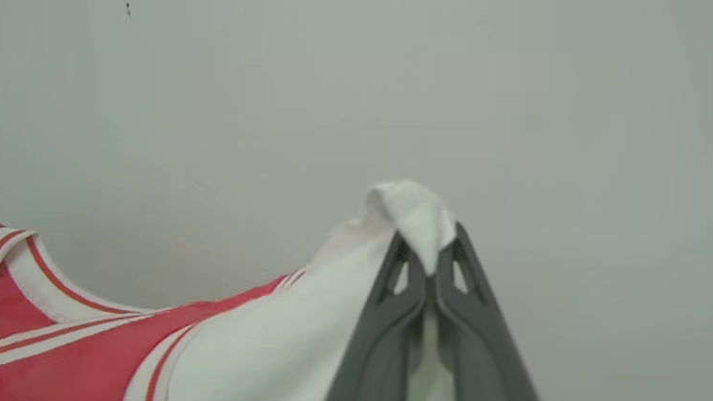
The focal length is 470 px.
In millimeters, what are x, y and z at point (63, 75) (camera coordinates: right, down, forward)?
(-262, -113, 454)

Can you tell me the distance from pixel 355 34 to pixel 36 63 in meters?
0.30

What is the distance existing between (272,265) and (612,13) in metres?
0.35

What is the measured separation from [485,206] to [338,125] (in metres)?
0.14

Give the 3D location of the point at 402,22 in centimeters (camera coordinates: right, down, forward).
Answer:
(3.6, -13.9, 36.1)

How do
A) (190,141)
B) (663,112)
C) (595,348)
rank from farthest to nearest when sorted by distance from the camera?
(190,141) → (595,348) → (663,112)

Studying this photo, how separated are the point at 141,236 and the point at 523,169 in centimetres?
35.6

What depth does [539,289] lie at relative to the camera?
372 millimetres

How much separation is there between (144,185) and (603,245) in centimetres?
40.8

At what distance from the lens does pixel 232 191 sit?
43.1cm

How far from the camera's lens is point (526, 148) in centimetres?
35.3

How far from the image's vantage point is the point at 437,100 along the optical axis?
1.199 ft

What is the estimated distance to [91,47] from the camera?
1.446 ft

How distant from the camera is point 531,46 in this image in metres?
0.34

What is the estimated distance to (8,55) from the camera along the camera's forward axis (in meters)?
0.46

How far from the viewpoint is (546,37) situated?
0.33 metres

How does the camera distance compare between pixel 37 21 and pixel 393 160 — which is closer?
pixel 393 160

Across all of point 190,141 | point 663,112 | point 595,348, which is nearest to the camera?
point 663,112

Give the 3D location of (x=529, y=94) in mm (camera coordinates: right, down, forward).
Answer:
(133, -83, 344)

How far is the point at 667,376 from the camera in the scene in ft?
1.17

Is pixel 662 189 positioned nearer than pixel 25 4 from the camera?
Yes

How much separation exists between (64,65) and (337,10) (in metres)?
0.26

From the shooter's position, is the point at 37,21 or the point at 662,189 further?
the point at 37,21
